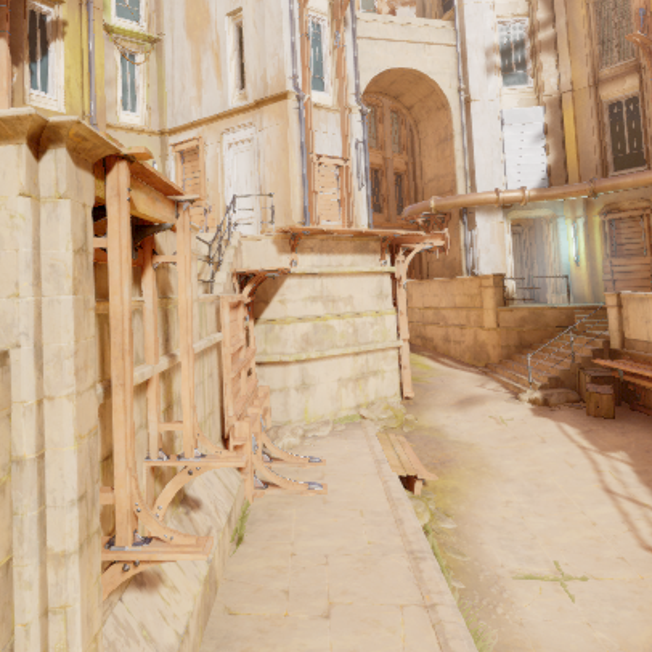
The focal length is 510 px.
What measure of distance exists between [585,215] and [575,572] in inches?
575

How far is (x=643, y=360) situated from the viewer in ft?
45.2

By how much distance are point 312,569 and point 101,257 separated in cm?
502

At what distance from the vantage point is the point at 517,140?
20084 mm

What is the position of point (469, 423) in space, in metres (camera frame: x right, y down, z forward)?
(3.61, 2.40, 14.40)

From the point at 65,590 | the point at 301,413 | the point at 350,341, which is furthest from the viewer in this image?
the point at 350,341

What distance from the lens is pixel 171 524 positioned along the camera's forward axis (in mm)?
5910

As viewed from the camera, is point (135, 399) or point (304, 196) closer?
point (135, 399)

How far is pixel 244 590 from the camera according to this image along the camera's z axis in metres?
6.56

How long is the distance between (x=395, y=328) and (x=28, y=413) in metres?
13.5

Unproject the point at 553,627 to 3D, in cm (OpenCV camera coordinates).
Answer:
(292, 390, 784)

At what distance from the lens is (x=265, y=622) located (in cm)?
597

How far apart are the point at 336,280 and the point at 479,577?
25.4 ft

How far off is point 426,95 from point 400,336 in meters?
11.1

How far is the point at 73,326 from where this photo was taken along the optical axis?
9.10 feet

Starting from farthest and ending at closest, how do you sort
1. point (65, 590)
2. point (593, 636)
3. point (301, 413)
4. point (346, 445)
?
point (301, 413)
point (346, 445)
point (593, 636)
point (65, 590)

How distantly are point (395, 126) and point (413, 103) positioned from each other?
33.4ft

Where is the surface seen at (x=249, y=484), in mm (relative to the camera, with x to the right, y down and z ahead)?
(-1351, 2619, 8995)

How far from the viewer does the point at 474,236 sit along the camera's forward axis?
20145 mm

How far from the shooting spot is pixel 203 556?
3333mm

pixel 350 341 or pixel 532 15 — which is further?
pixel 532 15

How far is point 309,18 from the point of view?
651 inches

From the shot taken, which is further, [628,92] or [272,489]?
[628,92]
